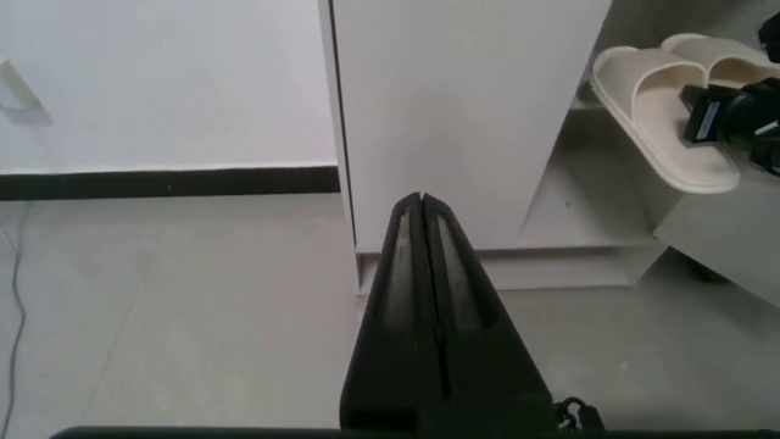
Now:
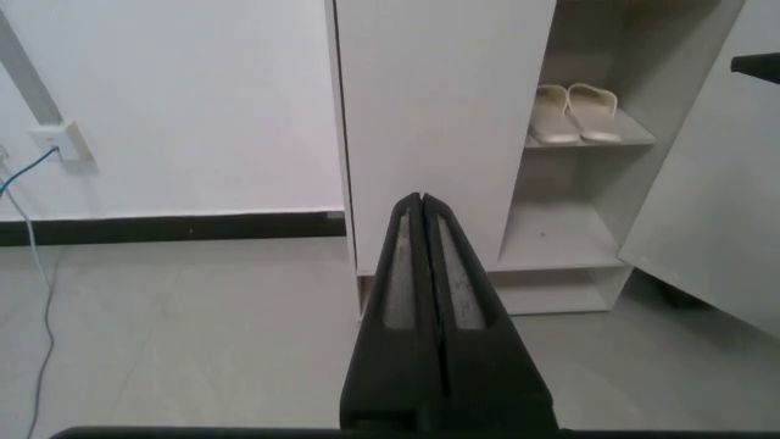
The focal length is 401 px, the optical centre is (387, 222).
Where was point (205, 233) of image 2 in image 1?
[185, 189]
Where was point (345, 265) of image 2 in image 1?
[345, 233]
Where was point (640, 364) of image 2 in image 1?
[661, 345]
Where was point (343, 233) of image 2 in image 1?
[340, 190]
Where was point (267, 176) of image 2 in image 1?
[251, 126]
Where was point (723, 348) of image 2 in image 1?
[751, 329]
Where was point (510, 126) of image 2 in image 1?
[555, 89]
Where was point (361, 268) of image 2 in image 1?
[360, 246]
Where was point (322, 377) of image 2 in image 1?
[319, 358]
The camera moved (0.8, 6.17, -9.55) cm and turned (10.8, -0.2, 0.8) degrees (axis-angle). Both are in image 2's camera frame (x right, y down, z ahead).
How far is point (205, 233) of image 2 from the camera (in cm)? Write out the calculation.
Match in image 1: (185, 189)
Lens distortion: small
Without the rotation = (185, 189) rotated by (-10.8, 0.2, -0.8) degrees = (186, 268)
Disparity in y = 268 - 233 = 35 px
Pixels from centre = 268 - 222 = 46 px
Depth = (focal length * move down - pixels from centre * move ahead) / disparity = (401 * 6.17 - 46 * (-9.55)) / 35 = (2474.17 - (-439.3)) / 35 = 2913.47 / 35 = 83.2 cm
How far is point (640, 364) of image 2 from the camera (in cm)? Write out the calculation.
Match in image 1: (661, 345)
Lens distortion: small
Without the rotation = (661, 345) rotated by (-10.8, 0.2, -0.8) degrees = (688, 430)
Disparity in y = 430 - 364 = 66 px
Pixels from centre = 430 - 222 = 208 px
Depth = (focal length * move down - pixels from centre * move ahead) / disparity = (401 * 6.17 - 208 * (-9.55)) / 66 = (2474.17 - (-1986.4)) / 66 = 4460.57 / 66 = 67.6 cm
